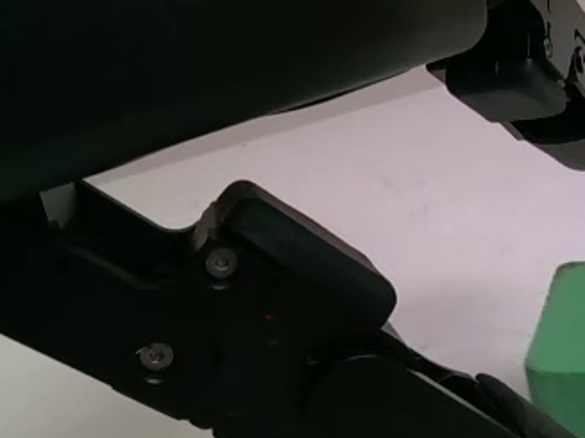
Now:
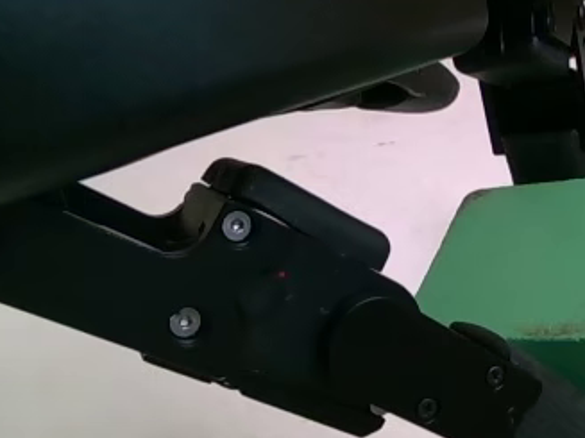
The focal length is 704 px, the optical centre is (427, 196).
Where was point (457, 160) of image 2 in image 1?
out of view
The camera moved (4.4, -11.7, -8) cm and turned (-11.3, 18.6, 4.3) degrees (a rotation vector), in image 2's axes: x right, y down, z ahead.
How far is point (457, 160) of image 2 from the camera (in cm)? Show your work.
Match in image 1: out of view, so can't triangulate
Depth ~ 48.5 cm
